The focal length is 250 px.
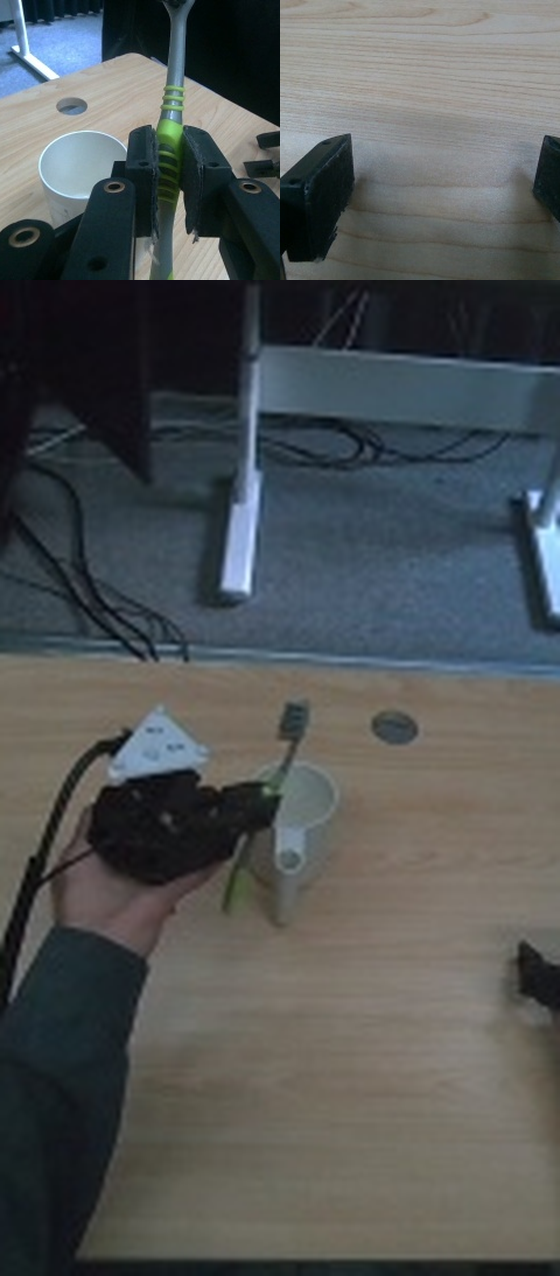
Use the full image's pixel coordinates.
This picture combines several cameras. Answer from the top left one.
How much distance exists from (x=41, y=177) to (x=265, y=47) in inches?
47.02

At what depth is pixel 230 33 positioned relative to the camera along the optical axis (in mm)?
1177

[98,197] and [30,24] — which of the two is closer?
[98,197]

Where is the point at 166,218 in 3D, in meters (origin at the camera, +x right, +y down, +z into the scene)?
(0.011, 0.032, 0.101)

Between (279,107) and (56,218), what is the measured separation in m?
1.23

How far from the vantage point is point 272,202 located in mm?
65

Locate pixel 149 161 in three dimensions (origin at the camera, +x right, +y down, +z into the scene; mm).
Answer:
(3, 7, 82)

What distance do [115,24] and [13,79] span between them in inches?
28.31

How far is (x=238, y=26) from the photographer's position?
114.2 cm

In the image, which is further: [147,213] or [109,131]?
[109,131]

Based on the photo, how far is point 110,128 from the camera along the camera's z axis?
1.286ft

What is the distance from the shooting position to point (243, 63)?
1.20m

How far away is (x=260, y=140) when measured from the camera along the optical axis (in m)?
0.40

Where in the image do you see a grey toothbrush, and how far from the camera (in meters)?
(170, 133), 0.100 meters

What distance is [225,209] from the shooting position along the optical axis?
77 millimetres

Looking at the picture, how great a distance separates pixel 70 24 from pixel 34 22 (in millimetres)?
293

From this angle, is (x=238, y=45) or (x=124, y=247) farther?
(x=238, y=45)

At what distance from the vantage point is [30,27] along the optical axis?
6.684 ft
